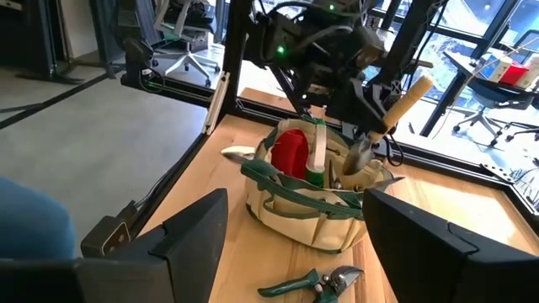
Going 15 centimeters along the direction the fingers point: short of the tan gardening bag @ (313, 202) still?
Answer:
Yes
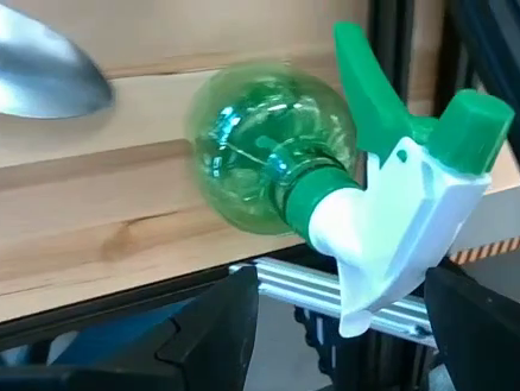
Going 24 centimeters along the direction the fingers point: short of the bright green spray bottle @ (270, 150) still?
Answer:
No
